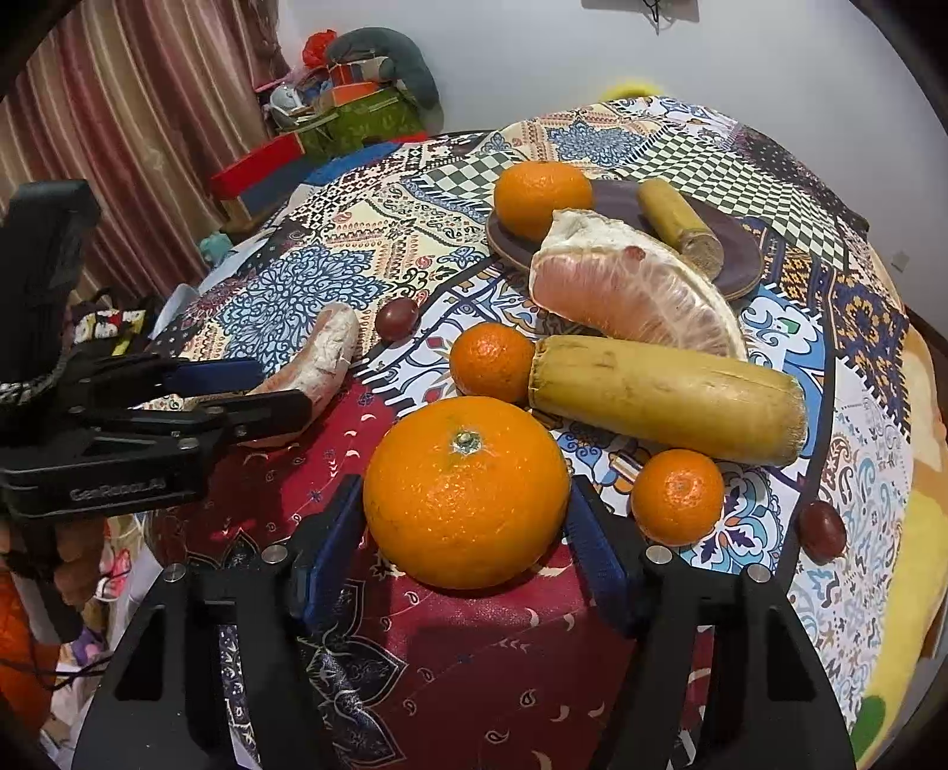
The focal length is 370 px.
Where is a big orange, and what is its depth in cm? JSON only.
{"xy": [466, 490], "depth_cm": 8.9}
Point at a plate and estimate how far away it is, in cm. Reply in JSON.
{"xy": [614, 199], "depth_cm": 24.5}
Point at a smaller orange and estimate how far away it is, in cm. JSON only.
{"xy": [679, 487], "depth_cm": 9.8}
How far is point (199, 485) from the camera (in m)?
0.087
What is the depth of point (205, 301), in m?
0.292
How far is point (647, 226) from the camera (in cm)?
21.8
